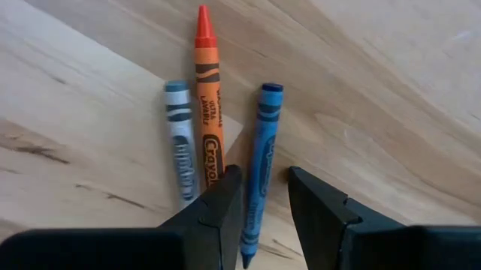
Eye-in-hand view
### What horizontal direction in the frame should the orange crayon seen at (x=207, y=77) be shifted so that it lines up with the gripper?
right

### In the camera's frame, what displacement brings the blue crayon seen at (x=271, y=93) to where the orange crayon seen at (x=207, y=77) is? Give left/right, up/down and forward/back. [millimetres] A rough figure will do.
left by 23 millimeters, up by 5 millimeters, back by 4 millimeters

